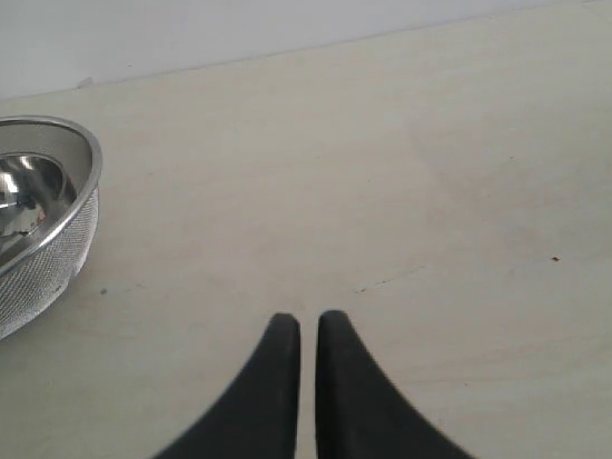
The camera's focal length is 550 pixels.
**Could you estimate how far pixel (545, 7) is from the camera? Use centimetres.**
63.3

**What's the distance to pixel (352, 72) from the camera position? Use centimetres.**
57.7

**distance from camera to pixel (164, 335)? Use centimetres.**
33.2

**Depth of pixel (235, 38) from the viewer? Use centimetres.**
61.9

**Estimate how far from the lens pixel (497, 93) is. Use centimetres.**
49.6

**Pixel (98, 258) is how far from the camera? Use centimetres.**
39.8

